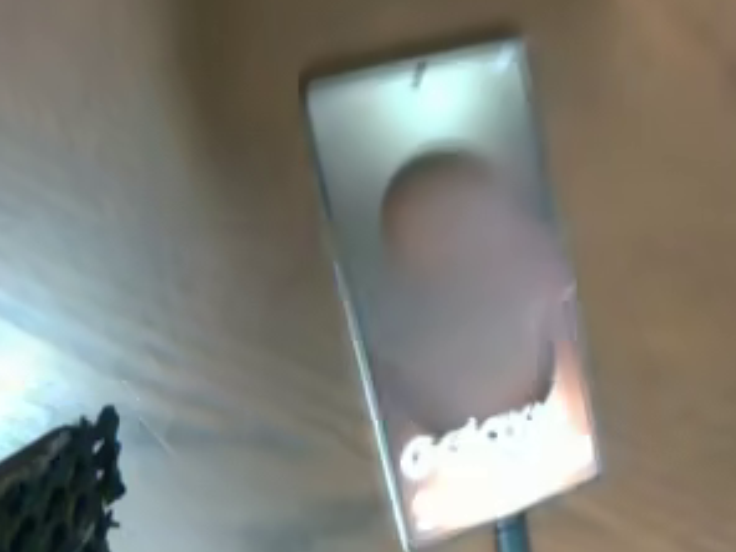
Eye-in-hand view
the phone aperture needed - 79 mm
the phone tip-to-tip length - 164 mm
